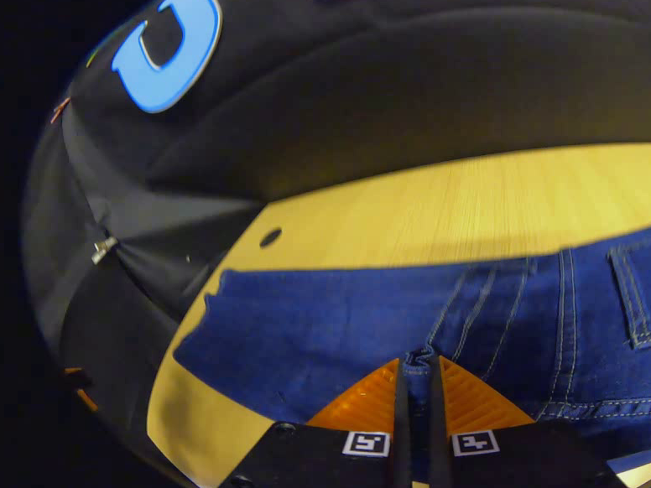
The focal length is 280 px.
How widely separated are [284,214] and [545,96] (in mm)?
492

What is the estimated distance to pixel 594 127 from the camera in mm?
183

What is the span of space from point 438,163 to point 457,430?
0.387 m

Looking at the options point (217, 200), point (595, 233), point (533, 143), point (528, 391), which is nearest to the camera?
point (528, 391)

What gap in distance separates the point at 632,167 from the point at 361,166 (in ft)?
1.320

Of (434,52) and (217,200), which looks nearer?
(434,52)

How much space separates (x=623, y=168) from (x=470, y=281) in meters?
0.272

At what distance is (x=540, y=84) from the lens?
7.05 inches

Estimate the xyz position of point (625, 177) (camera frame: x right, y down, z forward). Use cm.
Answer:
(33.0, -9.3, 15.1)

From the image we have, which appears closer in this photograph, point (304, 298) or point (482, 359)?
point (482, 359)

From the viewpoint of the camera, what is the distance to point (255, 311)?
13.68 inches

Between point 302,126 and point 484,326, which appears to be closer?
point 484,326

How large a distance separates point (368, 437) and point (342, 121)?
1.217 ft

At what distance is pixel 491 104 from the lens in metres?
0.235

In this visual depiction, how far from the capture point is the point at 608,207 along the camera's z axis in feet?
0.504

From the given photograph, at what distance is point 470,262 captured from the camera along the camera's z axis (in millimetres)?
218

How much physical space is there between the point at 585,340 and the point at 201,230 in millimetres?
754

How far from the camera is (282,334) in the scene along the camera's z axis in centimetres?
29.0

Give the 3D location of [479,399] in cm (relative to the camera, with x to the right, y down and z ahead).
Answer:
(5.6, 7.3, 7.8)

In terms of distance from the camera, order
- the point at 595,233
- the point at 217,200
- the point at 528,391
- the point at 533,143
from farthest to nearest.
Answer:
the point at 217,200 > the point at 533,143 > the point at 595,233 > the point at 528,391

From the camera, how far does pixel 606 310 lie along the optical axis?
98 mm

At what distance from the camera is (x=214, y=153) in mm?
445

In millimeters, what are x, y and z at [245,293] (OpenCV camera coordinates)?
(-124, 82, 390)
